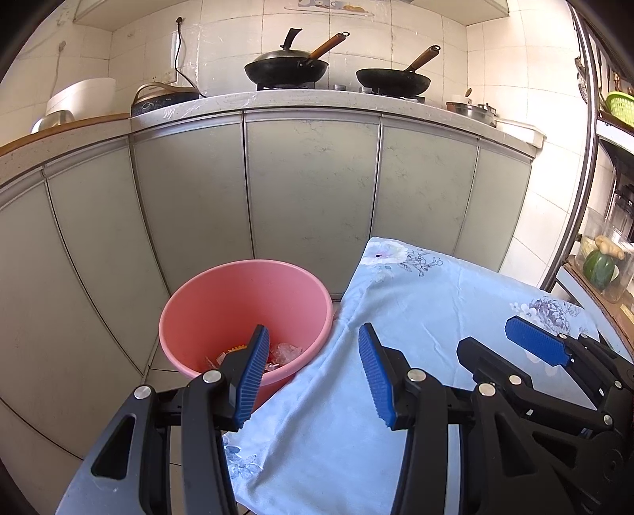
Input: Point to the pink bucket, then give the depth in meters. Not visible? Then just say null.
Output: (246, 293), 0.400 m
